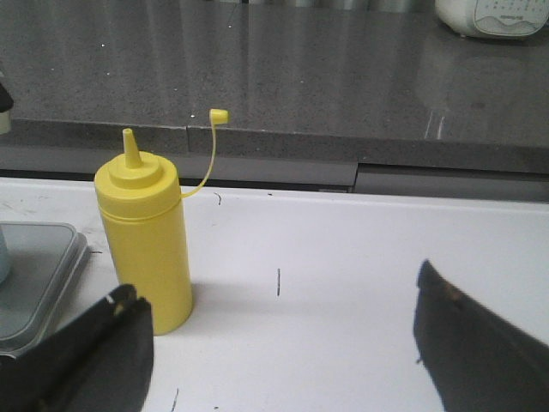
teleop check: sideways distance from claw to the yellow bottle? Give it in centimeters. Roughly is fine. left by 10 cm
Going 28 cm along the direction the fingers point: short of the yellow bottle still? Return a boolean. false
